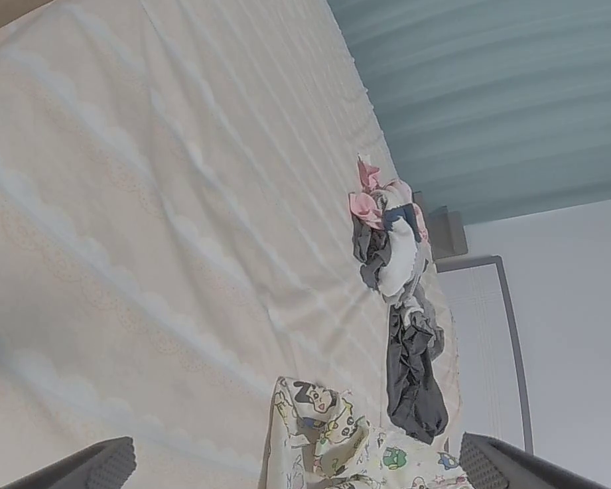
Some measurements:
Q1. I need to know which is nearer the camera, pixel [66, 432] or pixel [514, 291].
A1. pixel [66, 432]

Q2. Report the depth value at pixel [450, 302]. Round it. Say it as you would aloud.
A2. one hundred ninety-nine centimetres

Q3. Where along the depth axis is pixel [427, 59], counting from the camera? Round it. Say it as you would aloud.
A3. one hundred thirty-nine centimetres

Q4. Kindly provide the distance between pixel [427, 59] and pixel [514, 291]. Round it. Say it as you would aloud.
A4. one hundred thirty-eight centimetres

Q5. Find the real distance, not the image one, between pixel [356, 81] and pixel [66, 432]. Round it. Say it as you would aloud.
A5. one hundred twenty-three centimetres

